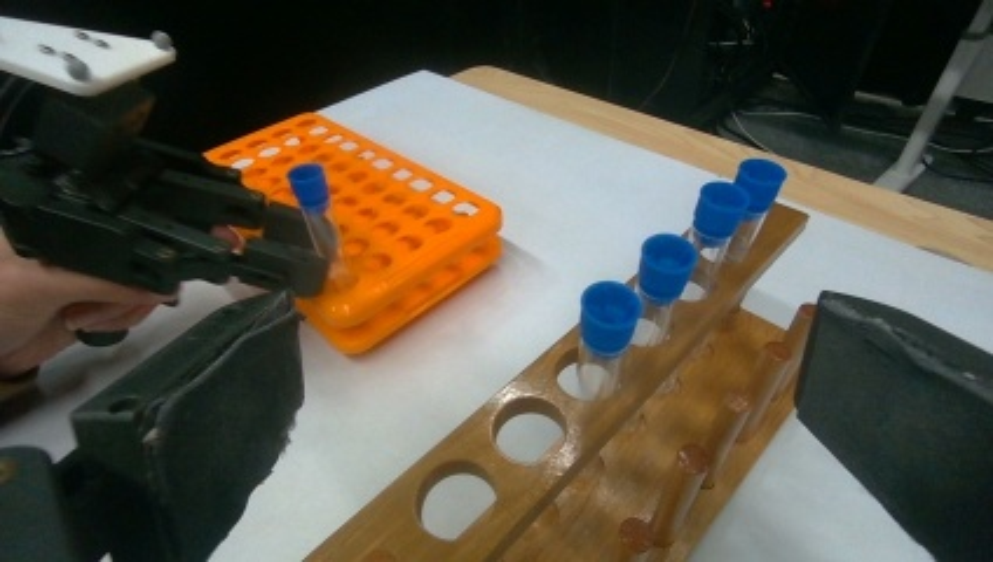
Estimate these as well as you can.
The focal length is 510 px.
Question: Estimate how far from the lens the orange rack at (418,225) is.
Answer: roughly 30.6 centimetres

Question: how long is the thing, the cap at (759,179)
Answer: roughly 1.9 centimetres

Question: Can you estimate how wide the blue-capped test tube at (607,300) actually is?
Answer: roughly 1.3 centimetres

